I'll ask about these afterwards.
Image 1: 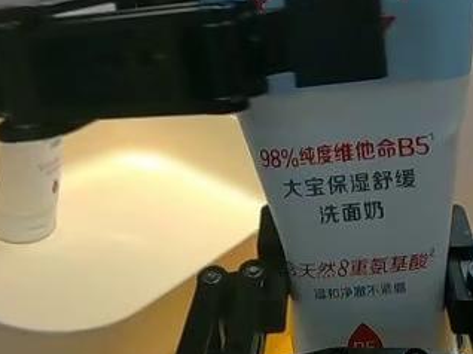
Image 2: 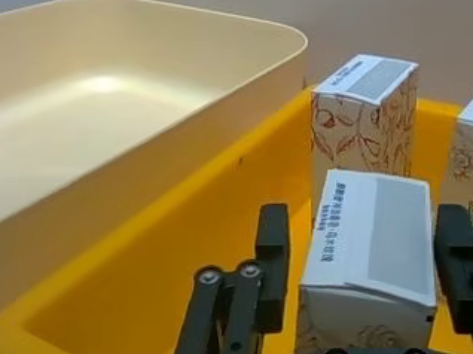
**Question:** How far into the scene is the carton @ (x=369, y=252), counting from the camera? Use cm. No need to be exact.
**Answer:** 16

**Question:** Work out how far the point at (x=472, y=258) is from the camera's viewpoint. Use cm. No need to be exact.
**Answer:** 15

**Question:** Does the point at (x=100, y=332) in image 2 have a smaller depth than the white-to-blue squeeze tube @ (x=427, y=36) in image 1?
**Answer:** No

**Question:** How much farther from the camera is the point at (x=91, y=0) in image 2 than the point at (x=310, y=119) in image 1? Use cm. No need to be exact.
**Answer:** 39

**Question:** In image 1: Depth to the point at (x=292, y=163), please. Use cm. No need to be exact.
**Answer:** 15

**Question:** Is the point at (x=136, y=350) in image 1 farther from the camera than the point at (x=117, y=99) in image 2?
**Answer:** No

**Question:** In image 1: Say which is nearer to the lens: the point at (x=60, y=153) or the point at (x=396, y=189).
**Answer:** point at (x=396, y=189)

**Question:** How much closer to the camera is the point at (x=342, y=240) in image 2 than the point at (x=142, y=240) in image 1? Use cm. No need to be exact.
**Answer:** 37

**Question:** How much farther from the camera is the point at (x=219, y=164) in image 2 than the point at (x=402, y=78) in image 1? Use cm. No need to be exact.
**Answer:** 14

